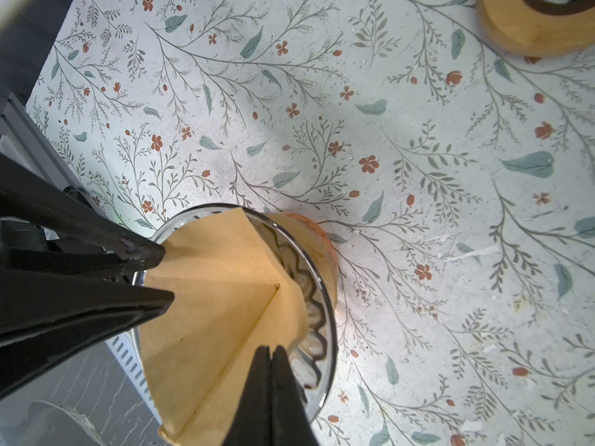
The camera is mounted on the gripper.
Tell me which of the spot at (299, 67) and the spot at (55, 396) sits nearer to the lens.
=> the spot at (299, 67)
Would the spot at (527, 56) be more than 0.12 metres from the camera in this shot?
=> yes
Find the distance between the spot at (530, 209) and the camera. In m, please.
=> 0.223 metres
